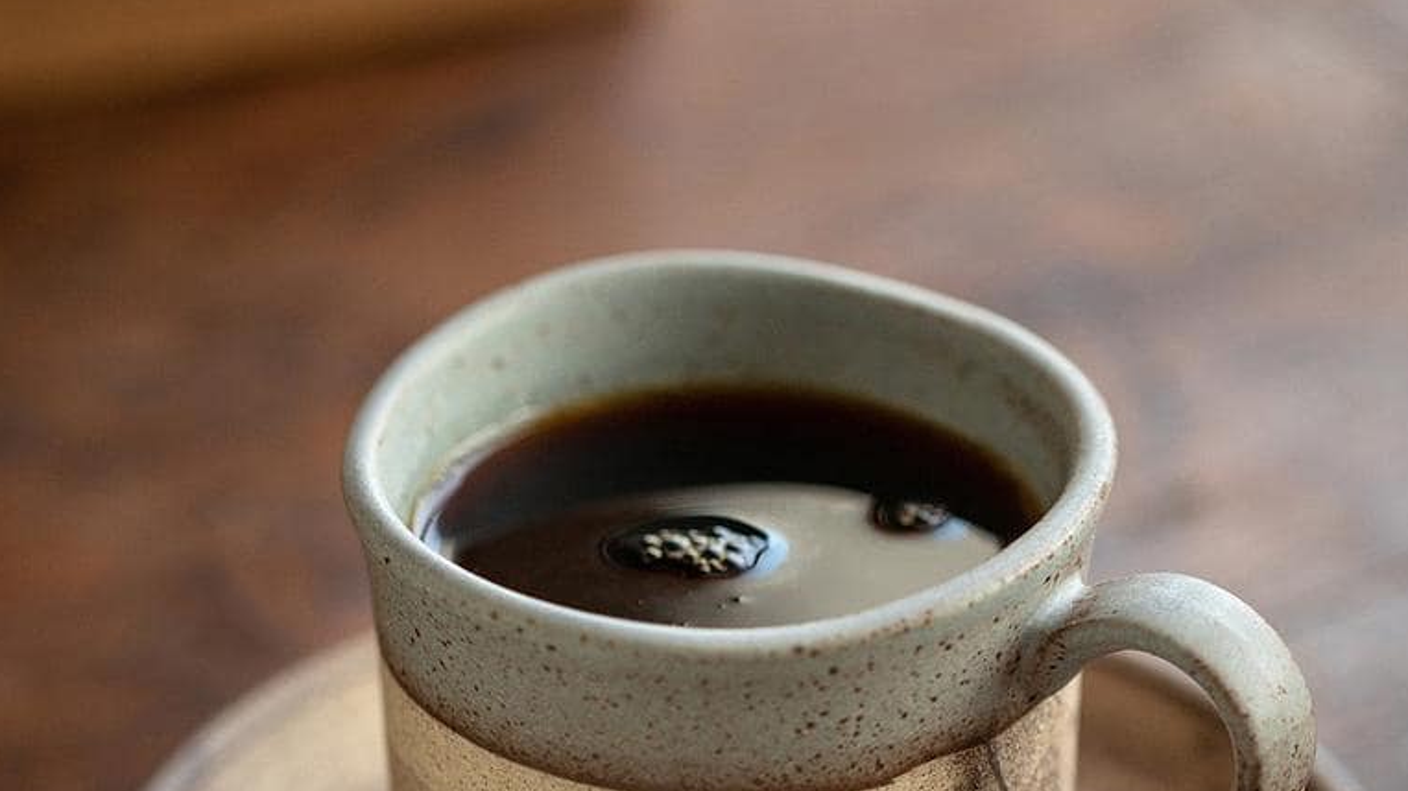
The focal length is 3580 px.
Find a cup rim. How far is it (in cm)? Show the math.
Pixel: (748, 640)
Edge pixels: (344, 458), (1113, 469)
Size in the image = √((1113 − 344)² + (469 − 458)²) = 769 px
Actual size ≈ 8.1 cm
Depth = focal length × actual size / size in the image = 3580 × 8.1 / 769 = 37.7 cm
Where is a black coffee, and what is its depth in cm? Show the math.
Pixel: (726, 504)
Edge pixels: (421, 509), (1030, 504)
Size in the image = √((1030 − 421)² + (509 − 504)²) = 609 px
Actual size ≈ 7.0 cm
Depth = focal length × actual size / size in the image = 3580 × 7.0 / 609 = 41.1 cm
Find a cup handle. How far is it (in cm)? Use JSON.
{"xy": [1235, 697], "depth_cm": 36.6}
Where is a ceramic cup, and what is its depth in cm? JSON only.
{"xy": [788, 755], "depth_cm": 36.6}
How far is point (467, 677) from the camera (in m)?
0.372
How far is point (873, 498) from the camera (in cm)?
41.5
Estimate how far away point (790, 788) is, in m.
0.368
